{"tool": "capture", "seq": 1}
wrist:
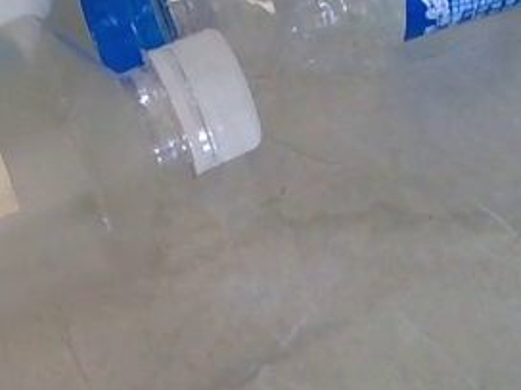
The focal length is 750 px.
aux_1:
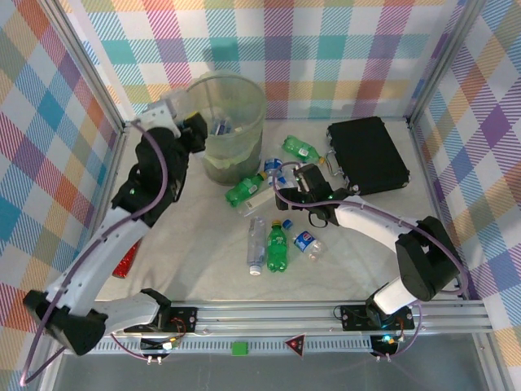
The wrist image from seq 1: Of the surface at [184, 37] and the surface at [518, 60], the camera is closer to the surface at [184, 37].
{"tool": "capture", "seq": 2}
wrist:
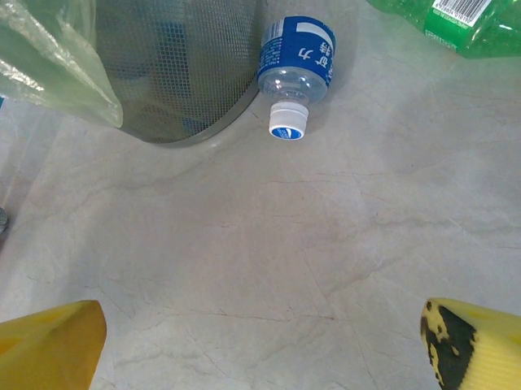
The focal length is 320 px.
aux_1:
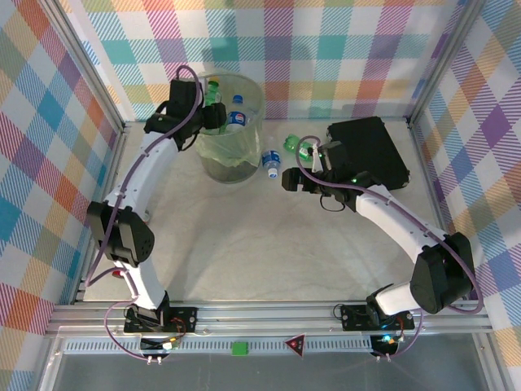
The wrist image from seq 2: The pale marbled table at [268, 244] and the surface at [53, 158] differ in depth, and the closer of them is the pale marbled table at [268, 244].
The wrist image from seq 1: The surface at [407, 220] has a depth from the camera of 20.0 cm.
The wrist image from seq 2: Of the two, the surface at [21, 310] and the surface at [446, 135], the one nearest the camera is the surface at [446, 135].
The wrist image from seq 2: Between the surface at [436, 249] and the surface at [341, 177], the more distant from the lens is the surface at [341, 177].
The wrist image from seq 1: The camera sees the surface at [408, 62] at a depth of 21.2 cm.
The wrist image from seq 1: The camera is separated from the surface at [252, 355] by 19.1 cm.
